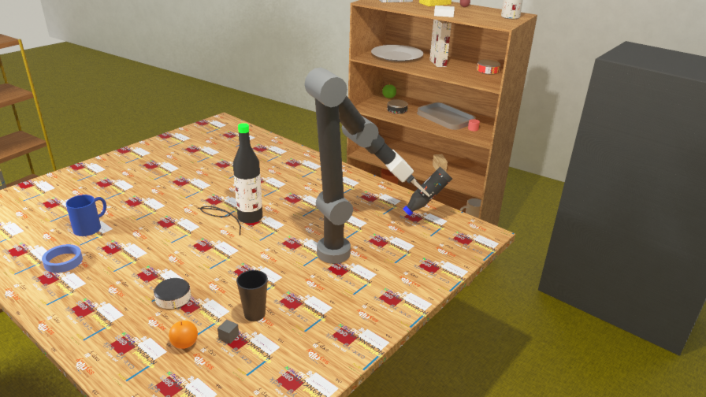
What's the camera depth reading for the bottle located at 247,179? A rough figure will do. Answer in a sentence.
The camera is 1.6 m from the bottle located at 247,179.
Depth estimate for pixel 548,287, please. A rough figure will do. Answer in a sentence.
It's about 2.4 m away.
How far from the camera would you say pixel 182,134 is? A rough figure will do. Tell me briefly.
Estimated at 2.2 m.
Pixel 344,241 — depth? A rough figure will do. Tell me briefly.
Close to 1.6 m.
